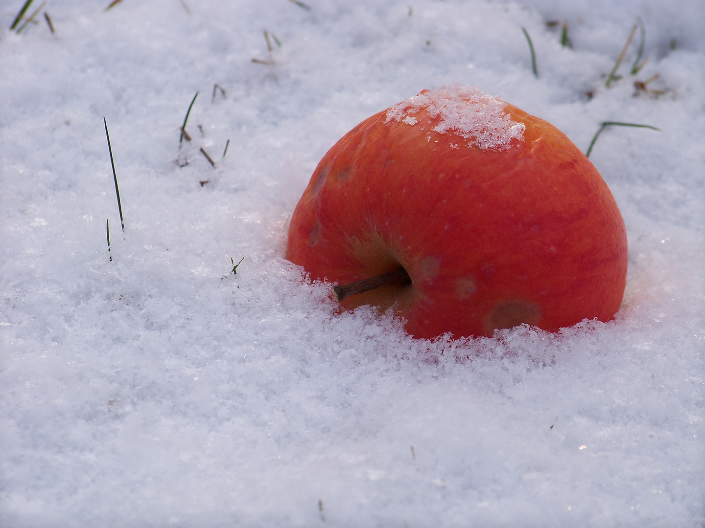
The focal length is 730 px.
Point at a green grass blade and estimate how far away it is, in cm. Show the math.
Location: (114, 175)
Edges: (104, 118), (123, 230)
Apparent size = √((123 − 104)² + (230 − 118)²) = 114 px
Actual size ≈ 2.7 cm
Depth = focal length × actual size / apparent size = 730 × 2.7 / 114 = 17.3 cm
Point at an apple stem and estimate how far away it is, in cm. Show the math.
Location: (372, 284)
Edges: (335, 293), (408, 275)
Apparent size = √((408 − 335)² + (293 − 275)²) = 75 px
Actual size ≈ 1.7 cm
Depth = focal length × actual size / apparent size = 730 × 1.7 / 75 = 16.5 cm
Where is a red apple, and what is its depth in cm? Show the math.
Location: (464, 219)
Edges: (306, 190), (624, 250)
Apparent size = √((624 − 306)² + (250 − 190)²) = 324 px
Actual size ≈ 6.6 cm
Depth = focal length × actual size / apparent size = 730 × 6.6 / 324 = 14.9 cm
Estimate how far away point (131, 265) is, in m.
0.170
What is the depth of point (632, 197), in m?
0.208
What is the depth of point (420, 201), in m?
0.146
